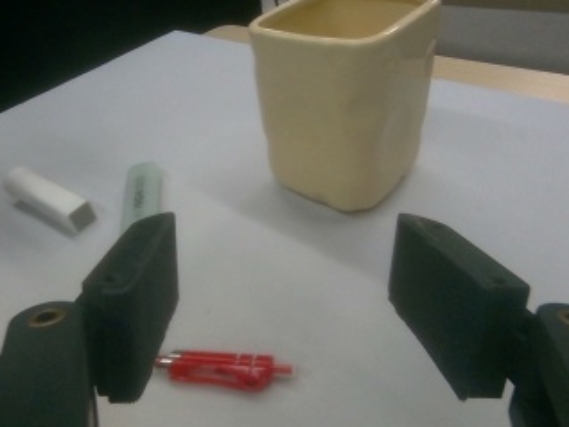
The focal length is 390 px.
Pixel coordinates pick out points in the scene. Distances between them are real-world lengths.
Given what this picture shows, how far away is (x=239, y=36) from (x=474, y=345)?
23.03 inches

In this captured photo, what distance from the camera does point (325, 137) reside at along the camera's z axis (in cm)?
21.9

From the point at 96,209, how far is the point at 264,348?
0.582 feet

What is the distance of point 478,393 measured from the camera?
0.075m

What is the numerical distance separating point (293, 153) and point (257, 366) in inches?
5.07

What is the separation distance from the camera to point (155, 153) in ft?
1.099

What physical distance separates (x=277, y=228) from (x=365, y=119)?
9.0 centimetres

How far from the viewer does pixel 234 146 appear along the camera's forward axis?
1.085 ft

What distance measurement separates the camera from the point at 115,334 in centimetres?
6.6

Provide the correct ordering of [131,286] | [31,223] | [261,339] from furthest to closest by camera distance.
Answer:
1. [31,223]
2. [261,339]
3. [131,286]

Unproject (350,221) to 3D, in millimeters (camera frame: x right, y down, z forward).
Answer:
(42, 5, 254)

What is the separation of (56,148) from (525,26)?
233.9 cm

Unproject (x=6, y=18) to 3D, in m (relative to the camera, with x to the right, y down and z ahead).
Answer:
(-0.499, -0.351, 0.653)

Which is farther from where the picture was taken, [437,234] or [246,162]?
[246,162]

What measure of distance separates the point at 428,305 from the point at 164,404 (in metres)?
0.143

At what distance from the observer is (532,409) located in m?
0.066

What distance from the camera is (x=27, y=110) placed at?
0.426m

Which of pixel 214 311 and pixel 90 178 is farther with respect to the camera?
pixel 90 178

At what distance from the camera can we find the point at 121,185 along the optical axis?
305mm

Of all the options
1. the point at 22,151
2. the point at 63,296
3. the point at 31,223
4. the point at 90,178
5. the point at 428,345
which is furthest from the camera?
the point at 22,151

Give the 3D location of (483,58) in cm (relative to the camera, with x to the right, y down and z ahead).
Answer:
(92.8, -72.8, 191.0)

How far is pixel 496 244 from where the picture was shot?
0.756 feet

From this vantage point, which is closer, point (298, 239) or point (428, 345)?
point (428, 345)
